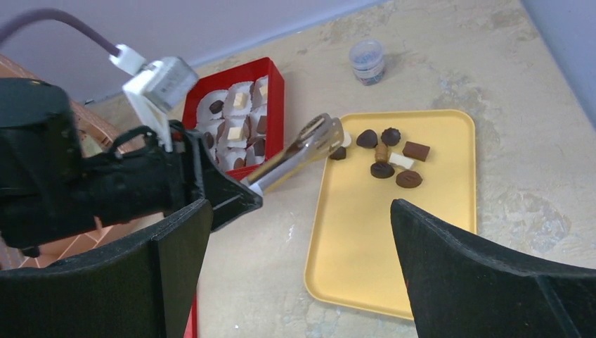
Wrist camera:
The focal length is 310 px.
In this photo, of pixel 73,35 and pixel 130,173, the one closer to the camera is pixel 130,173.
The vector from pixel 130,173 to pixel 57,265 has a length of 19.5 centimetres.
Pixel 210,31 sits 73.6 centimetres from the camera.
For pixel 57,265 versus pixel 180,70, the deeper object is pixel 180,70.
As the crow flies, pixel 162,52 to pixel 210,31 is 15.5 centimetres.
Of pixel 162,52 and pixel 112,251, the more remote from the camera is pixel 162,52.
